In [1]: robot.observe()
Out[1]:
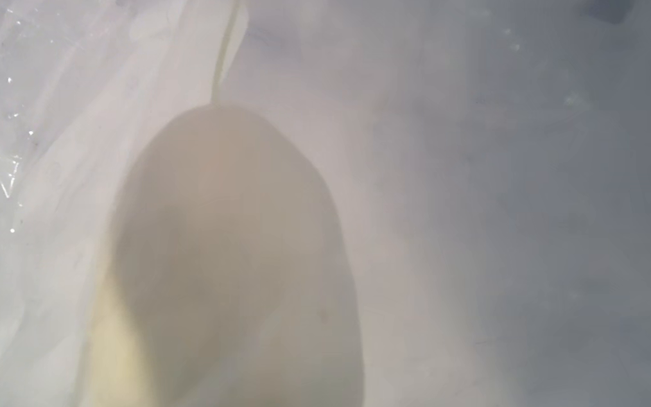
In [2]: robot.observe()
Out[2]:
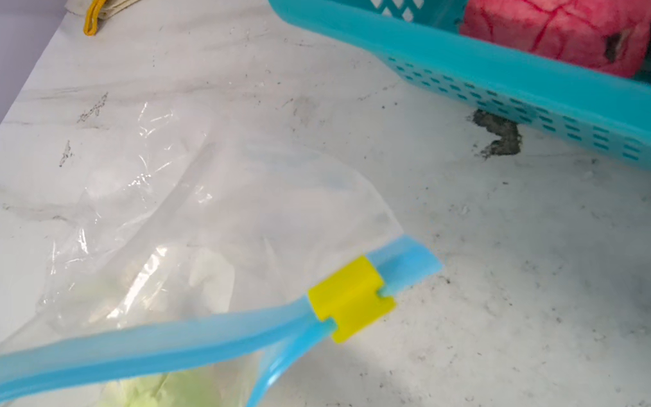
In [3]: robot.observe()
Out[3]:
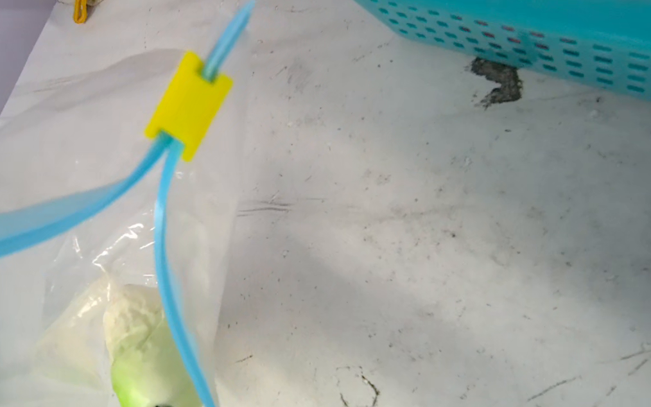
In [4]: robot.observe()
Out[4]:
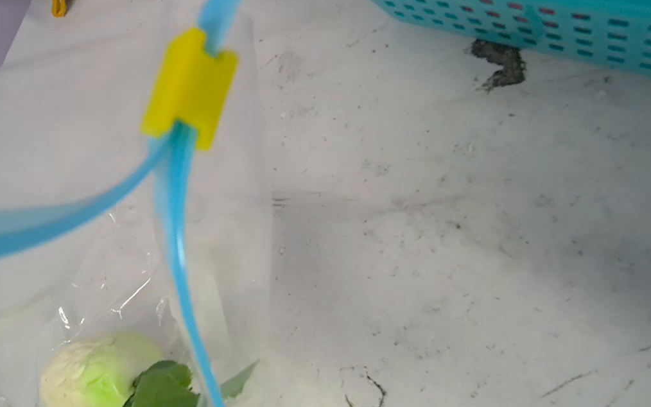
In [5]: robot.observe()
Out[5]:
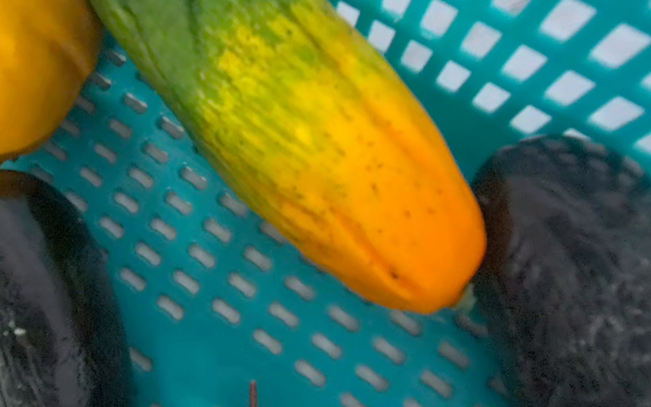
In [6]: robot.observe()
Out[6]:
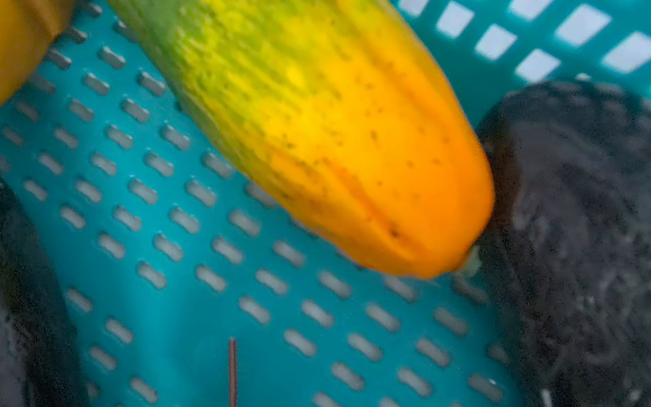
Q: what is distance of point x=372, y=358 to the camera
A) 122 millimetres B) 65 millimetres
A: A) 122 millimetres
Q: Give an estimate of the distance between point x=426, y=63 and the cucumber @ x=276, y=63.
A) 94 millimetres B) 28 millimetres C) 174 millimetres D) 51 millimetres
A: B) 28 millimetres
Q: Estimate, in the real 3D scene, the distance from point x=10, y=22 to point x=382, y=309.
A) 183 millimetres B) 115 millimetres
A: B) 115 millimetres
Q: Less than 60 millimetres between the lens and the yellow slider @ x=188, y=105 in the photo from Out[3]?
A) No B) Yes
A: A) No
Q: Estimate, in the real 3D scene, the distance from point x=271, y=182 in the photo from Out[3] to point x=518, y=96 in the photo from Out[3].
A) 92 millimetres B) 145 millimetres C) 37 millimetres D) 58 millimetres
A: B) 145 millimetres
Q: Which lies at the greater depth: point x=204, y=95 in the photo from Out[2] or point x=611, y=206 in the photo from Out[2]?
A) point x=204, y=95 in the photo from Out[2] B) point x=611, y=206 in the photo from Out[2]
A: A) point x=204, y=95 in the photo from Out[2]
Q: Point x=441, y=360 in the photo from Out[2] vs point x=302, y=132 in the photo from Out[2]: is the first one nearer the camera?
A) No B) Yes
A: B) Yes
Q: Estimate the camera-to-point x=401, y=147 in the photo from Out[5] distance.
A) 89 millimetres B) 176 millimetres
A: A) 89 millimetres
